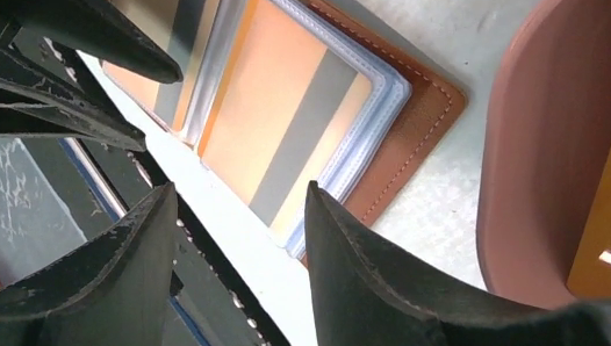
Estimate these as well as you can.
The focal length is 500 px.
| nearer the camera, the spot at pixel <228, 286> or the spot at pixel <503, 95> | The spot at pixel <503, 95> |
| true distance the spot at pixel <160, 20> to the spot at pixel <12, 295> | 15.6 cm |
| the spot at pixel <206, 344> z-depth | 31.1 cm |
| the spot at pixel <12, 295> depth value | 6.8 cm |
| depth to the spot at pixel <410, 232> | 18.4 cm |
| the spot at pixel <160, 20> camera depth | 20.0 cm |
| the spot at pixel <179, 115> z distance from camera | 22.2 cm |
